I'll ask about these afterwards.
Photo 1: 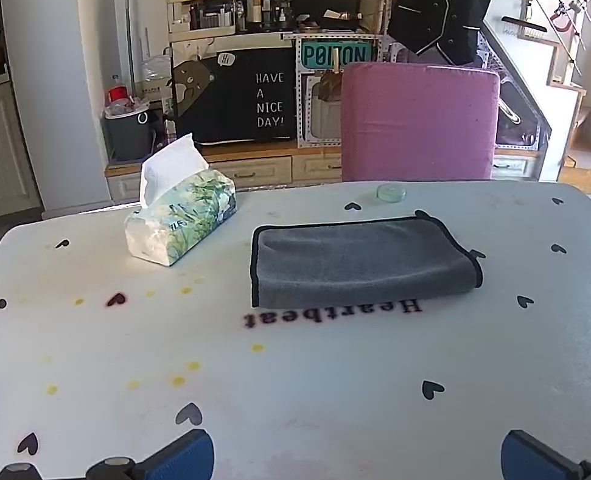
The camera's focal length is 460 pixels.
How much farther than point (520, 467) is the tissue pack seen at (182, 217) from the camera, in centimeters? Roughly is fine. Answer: About 54 cm further away.
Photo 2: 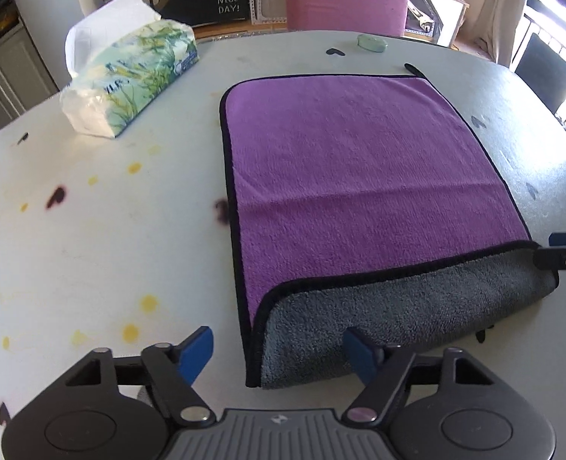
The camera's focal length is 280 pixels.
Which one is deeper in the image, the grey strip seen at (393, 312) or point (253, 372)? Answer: The grey strip seen at (393, 312), it's more distant.
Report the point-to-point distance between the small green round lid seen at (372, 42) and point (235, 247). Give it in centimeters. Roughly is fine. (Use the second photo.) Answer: 40 cm
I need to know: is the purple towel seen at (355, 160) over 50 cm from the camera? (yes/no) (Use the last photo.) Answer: no
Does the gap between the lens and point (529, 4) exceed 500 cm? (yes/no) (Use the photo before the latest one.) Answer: no
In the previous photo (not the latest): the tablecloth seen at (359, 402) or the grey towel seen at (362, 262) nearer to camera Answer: The tablecloth is nearer.
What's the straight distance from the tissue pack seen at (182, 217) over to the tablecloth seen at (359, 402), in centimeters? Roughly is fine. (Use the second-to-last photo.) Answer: Roughly 37 cm in a straight line.
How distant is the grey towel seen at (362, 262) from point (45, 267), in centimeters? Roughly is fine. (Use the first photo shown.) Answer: I'd say 51 cm.
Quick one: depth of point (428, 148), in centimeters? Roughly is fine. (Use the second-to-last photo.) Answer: Roughly 207 cm from the viewpoint.
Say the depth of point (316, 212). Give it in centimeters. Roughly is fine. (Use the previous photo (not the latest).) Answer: 76 cm from the camera.
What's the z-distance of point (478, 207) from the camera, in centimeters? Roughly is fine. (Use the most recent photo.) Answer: Looks like 22 cm.
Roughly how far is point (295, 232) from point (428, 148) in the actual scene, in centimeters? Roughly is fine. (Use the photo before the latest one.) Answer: roughly 158 cm
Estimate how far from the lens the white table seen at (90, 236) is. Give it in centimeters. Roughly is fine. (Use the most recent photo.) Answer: Looks like 21 cm.
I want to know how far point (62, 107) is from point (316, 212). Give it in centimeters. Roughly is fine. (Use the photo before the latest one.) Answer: Estimated: 190 cm.
